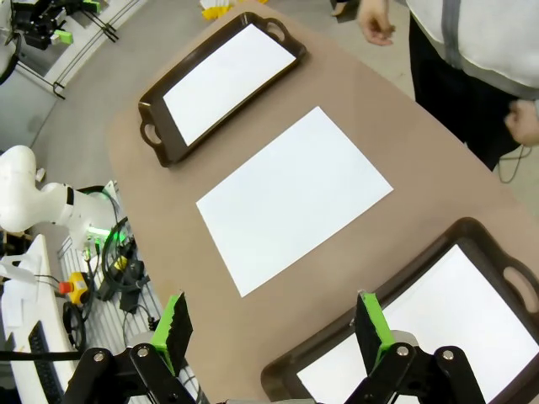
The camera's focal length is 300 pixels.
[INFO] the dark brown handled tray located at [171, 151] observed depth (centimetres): 64
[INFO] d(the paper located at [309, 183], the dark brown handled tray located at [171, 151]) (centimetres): 33
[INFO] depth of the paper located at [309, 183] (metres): 0.50
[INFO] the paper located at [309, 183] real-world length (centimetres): 29
